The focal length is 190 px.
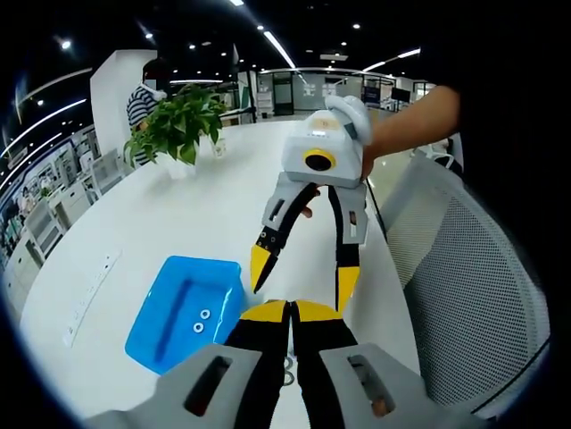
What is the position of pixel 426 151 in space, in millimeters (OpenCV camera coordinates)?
(1535, -719, 1624)

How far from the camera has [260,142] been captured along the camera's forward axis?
37.14 inches

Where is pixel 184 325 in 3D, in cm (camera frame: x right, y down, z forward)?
(-14.4, 15.1, 19.7)

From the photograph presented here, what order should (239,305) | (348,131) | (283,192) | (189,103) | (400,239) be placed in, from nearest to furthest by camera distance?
(348,131)
(283,192)
(239,305)
(400,239)
(189,103)

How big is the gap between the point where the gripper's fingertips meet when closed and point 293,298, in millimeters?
137

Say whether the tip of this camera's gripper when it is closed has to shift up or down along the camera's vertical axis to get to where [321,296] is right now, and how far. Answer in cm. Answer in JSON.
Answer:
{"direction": "down", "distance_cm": 5.3}

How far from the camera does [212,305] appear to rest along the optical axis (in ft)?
0.75

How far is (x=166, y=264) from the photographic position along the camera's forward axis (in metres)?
0.23

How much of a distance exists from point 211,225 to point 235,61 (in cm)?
181.1

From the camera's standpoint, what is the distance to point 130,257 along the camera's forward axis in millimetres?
298

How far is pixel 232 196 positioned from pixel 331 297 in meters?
0.36

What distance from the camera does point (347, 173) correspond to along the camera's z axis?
0.528ft

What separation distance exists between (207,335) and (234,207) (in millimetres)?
300

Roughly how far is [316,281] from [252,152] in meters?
0.68

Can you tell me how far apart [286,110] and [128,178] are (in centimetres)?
610.9

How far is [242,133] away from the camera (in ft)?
4.01

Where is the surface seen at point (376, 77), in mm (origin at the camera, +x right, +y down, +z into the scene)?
(2854, -4548, 4490)

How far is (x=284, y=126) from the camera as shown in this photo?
4.444 feet

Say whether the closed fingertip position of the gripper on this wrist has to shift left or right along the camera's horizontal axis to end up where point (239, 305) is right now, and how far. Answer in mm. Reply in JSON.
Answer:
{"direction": "left", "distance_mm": 70}

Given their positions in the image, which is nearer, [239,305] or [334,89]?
[239,305]

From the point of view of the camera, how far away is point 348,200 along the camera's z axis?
0.18 meters

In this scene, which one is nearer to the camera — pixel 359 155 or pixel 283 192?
pixel 359 155

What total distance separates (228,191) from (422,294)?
50.5cm

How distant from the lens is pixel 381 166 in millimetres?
2812

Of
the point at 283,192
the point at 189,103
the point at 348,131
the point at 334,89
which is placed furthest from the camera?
the point at 334,89

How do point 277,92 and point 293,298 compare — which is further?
point 277,92

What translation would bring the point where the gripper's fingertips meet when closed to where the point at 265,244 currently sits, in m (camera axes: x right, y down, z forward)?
(-0.028, -0.029, 0.075)
